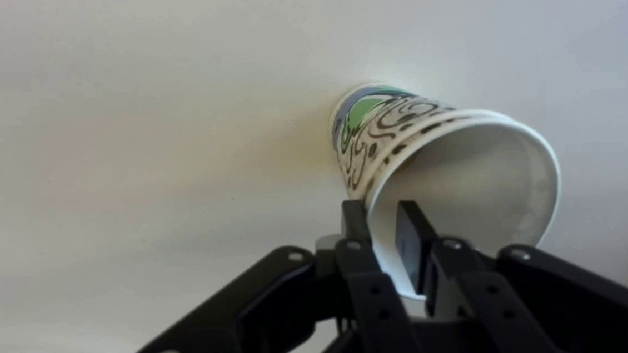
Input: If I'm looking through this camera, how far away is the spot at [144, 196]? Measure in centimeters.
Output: 28.8 cm
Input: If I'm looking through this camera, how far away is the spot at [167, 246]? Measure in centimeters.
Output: 30.7 cm
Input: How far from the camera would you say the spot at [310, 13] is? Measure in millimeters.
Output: 249 mm
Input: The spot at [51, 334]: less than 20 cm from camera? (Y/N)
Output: N
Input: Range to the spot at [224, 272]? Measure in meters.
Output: 0.324 m
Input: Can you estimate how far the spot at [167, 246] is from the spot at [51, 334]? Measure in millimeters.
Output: 129 mm
